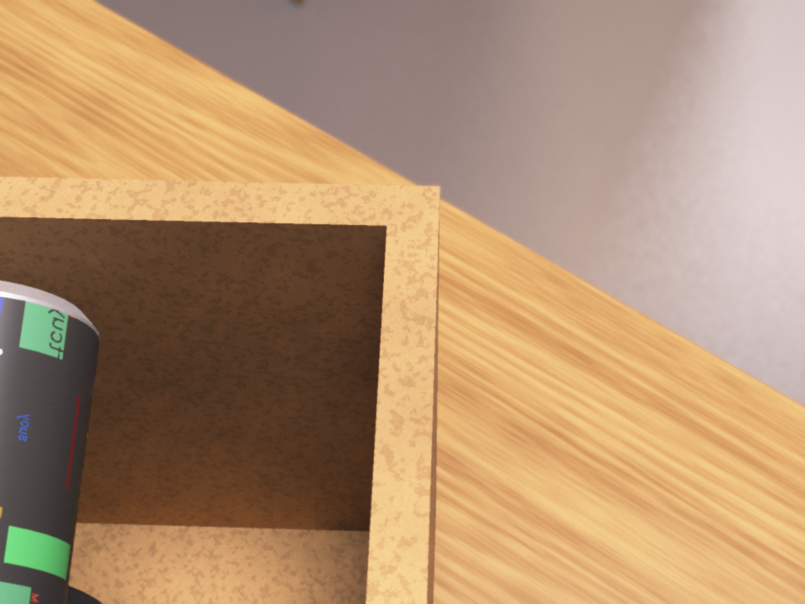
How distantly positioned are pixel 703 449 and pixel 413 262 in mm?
202

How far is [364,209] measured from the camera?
387mm

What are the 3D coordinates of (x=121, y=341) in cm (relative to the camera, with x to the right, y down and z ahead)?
(-7.7, 1.1, 43.2)

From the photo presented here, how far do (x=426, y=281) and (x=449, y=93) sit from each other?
45.07 inches

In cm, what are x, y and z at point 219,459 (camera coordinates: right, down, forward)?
(-5.7, 4.9, 48.5)

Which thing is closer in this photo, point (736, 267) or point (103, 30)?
point (103, 30)

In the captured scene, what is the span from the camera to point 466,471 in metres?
0.54

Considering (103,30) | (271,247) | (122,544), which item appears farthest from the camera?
(103,30)

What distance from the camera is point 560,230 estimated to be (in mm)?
1407

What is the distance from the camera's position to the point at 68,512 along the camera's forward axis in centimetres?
35.8

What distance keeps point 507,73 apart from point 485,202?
16.1cm

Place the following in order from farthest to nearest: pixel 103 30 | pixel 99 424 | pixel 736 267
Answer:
pixel 736 267 → pixel 103 30 → pixel 99 424

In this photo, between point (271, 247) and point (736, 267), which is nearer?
point (271, 247)

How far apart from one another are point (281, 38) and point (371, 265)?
3.873 ft

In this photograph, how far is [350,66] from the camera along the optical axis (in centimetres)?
152.3

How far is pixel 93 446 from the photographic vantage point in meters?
0.48

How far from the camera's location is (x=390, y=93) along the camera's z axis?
1503 mm

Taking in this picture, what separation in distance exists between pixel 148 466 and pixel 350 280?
122mm

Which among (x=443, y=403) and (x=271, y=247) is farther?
(x=443, y=403)

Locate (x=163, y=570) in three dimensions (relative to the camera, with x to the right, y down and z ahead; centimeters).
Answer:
(-7.9, 8.8, 51.5)

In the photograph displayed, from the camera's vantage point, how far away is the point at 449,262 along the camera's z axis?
1.929ft

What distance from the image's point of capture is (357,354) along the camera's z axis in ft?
1.42

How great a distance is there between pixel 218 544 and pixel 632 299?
0.89m
